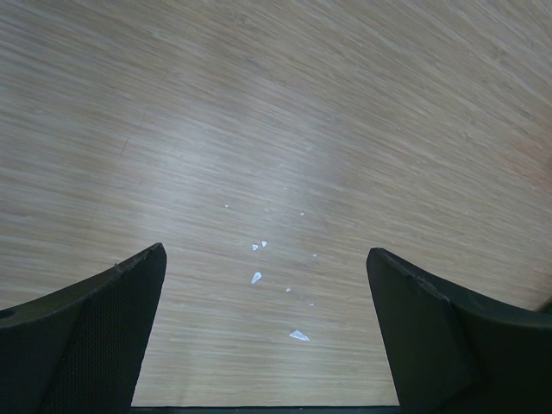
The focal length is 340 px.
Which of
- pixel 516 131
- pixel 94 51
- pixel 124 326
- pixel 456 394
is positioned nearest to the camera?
pixel 456 394

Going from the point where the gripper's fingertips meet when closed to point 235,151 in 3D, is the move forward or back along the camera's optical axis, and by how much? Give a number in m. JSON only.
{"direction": "forward", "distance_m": 0.158}

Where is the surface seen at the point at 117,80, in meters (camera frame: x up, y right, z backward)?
(0.097, -0.121, -0.255)

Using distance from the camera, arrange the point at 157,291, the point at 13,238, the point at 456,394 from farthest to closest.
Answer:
1. the point at 13,238
2. the point at 157,291
3. the point at 456,394

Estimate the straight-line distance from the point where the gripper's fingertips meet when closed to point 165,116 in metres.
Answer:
0.180

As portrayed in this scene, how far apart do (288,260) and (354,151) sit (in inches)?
5.50

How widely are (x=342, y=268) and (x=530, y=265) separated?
1.116 ft

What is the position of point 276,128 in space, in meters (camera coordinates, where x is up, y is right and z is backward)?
(0.073, 0.000, -0.308)

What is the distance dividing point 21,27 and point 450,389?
30.6cm

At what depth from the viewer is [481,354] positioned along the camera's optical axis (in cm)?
7.0

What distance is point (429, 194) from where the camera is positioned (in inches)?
15.69

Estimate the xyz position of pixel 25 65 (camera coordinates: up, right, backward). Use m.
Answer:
(0.100, -0.176, -0.235)

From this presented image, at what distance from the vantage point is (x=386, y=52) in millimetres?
304

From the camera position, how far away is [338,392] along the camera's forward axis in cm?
53.9

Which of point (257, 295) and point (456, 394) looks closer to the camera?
point (456, 394)

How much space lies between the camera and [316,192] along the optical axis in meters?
0.352

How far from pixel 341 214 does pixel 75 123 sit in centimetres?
26.4

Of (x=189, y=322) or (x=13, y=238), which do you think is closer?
(x=13, y=238)

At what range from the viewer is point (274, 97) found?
11.60 inches

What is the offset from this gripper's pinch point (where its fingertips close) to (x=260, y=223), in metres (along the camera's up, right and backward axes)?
(0.003, -0.014, -0.200)

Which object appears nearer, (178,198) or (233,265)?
(178,198)

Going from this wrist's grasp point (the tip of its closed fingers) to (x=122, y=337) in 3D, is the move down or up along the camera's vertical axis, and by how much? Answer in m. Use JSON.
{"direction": "down", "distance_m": 0.022}

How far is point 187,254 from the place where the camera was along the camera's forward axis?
342 millimetres

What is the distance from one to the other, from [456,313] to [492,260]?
0.501 metres

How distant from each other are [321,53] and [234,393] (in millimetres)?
439

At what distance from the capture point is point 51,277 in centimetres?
31.1

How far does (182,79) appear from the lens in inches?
10.53
